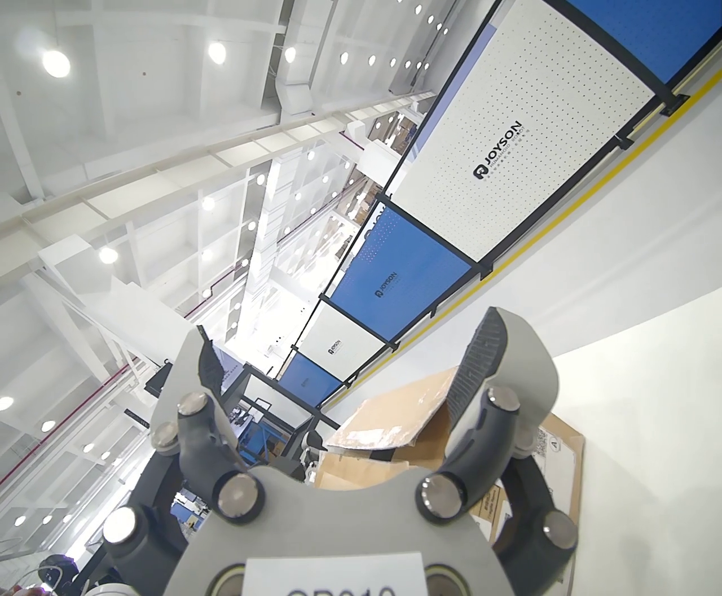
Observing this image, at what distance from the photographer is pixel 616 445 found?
254 millimetres

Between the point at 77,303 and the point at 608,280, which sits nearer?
the point at 608,280

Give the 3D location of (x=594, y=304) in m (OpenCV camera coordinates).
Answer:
(1.069, 0.031, 1.157)

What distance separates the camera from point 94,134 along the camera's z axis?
3916 mm

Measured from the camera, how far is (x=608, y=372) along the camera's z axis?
30.6cm

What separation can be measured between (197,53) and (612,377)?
22.244 feet

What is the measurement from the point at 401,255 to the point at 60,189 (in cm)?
503.1

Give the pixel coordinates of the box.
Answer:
(394, 409)

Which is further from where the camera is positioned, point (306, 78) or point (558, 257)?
point (306, 78)

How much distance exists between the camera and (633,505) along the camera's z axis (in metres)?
0.211

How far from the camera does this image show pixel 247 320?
7.112 meters

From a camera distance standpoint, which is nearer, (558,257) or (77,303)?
(558,257)

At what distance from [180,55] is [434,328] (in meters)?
6.095

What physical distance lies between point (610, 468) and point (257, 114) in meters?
7.446

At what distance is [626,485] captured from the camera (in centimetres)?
22.6

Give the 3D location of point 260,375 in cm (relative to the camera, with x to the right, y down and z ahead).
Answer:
(-35.8, 29.8, 103.4)

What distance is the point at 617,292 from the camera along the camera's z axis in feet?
3.541

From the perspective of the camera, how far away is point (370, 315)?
96.44 inches
